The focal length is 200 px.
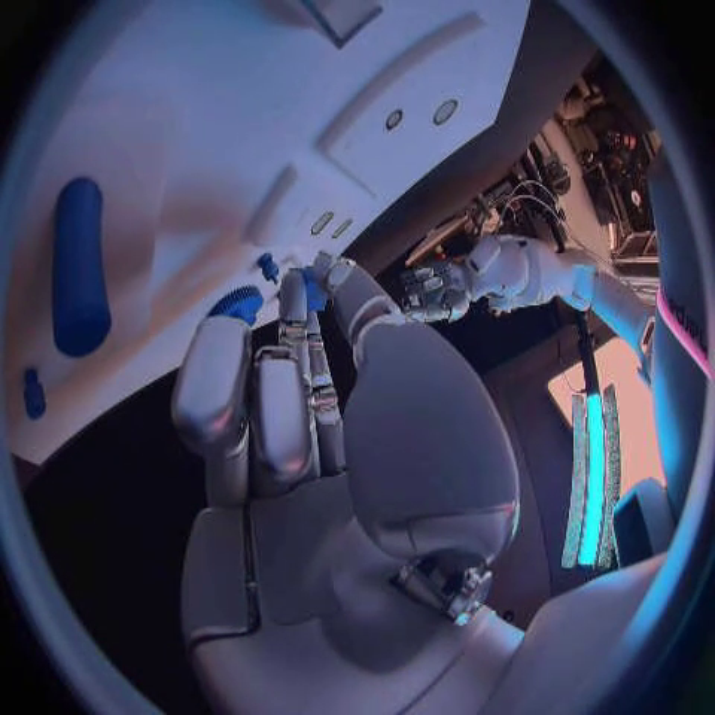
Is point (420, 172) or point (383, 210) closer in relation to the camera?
point (420, 172)

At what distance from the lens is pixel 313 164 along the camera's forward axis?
0.10 m

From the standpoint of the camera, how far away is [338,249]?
24.5 centimetres

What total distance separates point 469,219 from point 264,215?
5.173 ft

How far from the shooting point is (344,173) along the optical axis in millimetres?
119

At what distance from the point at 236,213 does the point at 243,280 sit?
0.07 m

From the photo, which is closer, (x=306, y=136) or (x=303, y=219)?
(x=306, y=136)

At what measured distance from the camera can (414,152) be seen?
0.13 meters

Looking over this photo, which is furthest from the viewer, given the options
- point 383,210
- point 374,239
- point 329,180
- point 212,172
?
point 374,239

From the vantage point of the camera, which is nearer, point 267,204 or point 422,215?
point 267,204

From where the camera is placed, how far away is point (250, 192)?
87 millimetres

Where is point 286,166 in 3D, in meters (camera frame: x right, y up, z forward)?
(-0.036, 0.084, 0.087)

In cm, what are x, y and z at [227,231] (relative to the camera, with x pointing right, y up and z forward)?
(-7.5, 6.0, 9.8)

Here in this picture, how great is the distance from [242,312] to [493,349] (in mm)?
2926

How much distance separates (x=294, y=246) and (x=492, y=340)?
2.87 meters

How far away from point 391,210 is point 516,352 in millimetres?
2838

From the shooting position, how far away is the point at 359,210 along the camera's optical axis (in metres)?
0.18

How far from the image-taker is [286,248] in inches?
6.47

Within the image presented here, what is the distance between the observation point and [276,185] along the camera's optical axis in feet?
0.31

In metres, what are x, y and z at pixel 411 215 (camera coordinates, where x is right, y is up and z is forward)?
(0.102, 0.195, 0.302)

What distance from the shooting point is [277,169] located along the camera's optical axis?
0.281 feet

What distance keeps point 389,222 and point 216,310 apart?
25.2 centimetres

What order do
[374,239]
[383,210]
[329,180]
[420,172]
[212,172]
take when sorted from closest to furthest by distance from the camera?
[212,172]
[329,180]
[420,172]
[383,210]
[374,239]
